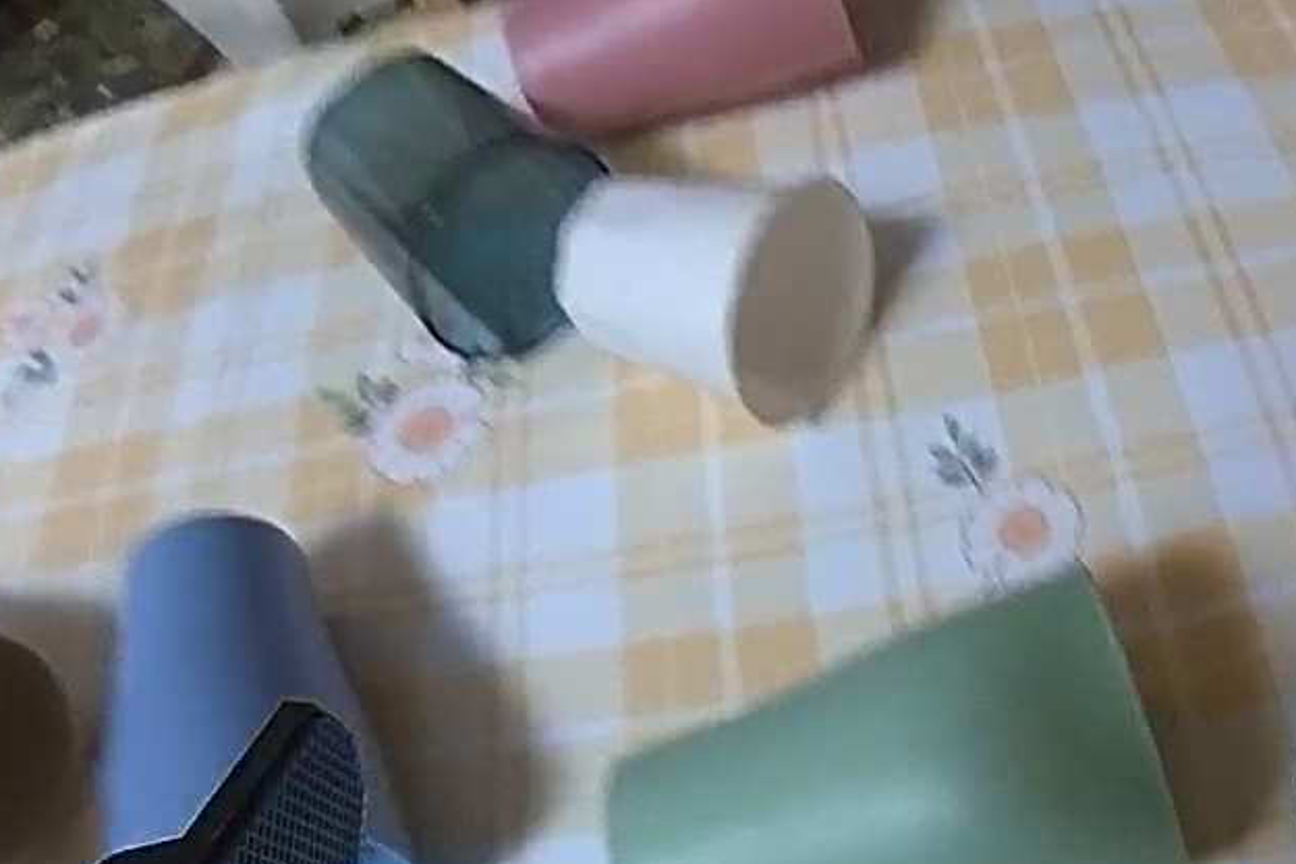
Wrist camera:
For a robot that picked up the blue cup @ (224, 635), which way would it carry it to reach the green cup @ (963, 784), left or right in the frame?
right
Compared with the blue cup @ (224, 635), is the white cup @ (733, 289) further right or left in the photo?
right
To land on the blue cup @ (224, 635), should the white cup @ (733, 289) move up or down on screen?
down
In this gripper camera view, is the white cup @ (733, 289) too wide to fit between fingers that open to 1in? Yes or no?
yes
Which direction in the image, down or up, should the green cup @ (963, 784) be moved toward the blue cup @ (224, 635)?
up
